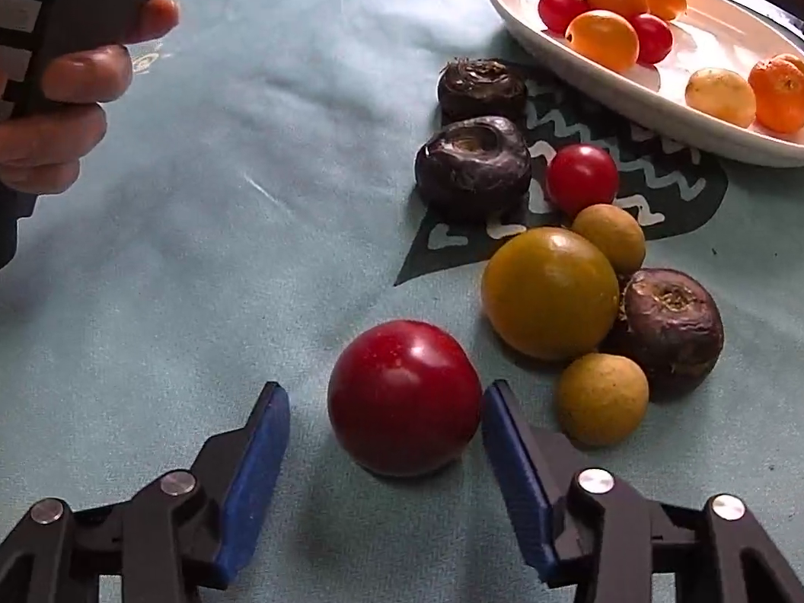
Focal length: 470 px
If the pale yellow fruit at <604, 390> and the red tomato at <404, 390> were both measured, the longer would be the red tomato.
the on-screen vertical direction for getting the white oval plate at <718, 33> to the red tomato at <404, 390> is down
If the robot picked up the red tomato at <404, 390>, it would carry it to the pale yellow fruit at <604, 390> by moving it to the right in the frame.
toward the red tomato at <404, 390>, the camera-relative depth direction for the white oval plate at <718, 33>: closer
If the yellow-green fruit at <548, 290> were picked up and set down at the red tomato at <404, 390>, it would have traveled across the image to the left.
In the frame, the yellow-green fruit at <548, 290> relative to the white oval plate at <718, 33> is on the left.
